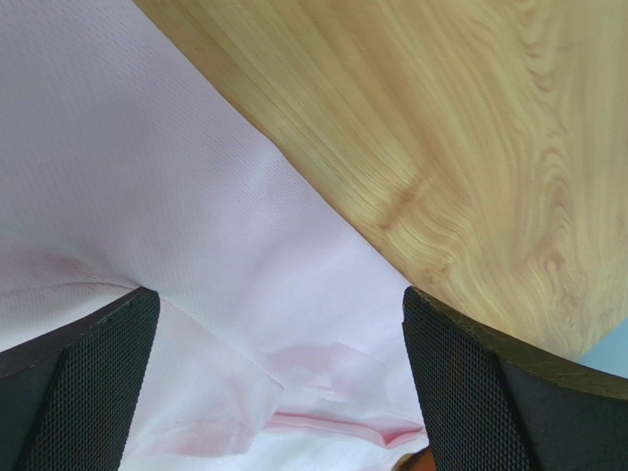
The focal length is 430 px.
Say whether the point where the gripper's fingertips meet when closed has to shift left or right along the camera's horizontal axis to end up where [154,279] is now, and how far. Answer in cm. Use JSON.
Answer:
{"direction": "left", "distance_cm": 4.9}

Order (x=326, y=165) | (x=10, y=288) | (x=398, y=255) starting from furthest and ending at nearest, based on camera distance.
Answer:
(x=398, y=255), (x=326, y=165), (x=10, y=288)

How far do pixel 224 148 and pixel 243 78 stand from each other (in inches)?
0.95

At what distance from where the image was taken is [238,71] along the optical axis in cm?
13.2

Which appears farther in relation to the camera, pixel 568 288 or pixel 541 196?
pixel 568 288

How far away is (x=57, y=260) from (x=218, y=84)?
78 mm

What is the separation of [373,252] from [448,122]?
0.249ft

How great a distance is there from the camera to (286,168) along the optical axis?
0.165m

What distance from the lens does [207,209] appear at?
15.6 cm

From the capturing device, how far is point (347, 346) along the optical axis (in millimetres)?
284

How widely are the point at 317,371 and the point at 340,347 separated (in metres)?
0.023

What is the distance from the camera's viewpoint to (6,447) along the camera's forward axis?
0.063 meters

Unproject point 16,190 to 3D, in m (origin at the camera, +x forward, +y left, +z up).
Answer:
(0.114, 0.085, 0.013)

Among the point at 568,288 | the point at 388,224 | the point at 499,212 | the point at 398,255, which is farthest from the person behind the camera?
the point at 568,288

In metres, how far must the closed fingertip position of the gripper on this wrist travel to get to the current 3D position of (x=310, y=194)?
0.051

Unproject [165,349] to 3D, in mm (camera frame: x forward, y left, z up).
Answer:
(184, 67, -51)

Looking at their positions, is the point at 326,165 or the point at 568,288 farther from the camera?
the point at 568,288

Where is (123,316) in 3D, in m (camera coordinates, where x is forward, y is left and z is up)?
(0.112, 0.052, -0.022)

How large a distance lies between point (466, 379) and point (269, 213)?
4.00 inches

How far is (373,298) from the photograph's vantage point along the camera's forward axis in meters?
0.263

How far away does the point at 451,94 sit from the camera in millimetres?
192

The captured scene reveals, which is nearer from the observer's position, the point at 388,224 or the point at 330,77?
the point at 330,77

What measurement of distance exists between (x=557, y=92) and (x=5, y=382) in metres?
0.268

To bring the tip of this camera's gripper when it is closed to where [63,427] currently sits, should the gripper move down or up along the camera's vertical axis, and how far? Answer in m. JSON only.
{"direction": "down", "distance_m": 0.018}

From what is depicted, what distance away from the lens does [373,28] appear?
0.490 ft

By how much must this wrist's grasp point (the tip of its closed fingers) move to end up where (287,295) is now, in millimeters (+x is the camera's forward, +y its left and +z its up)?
(65, 1, -10)

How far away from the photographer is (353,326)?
0.272m
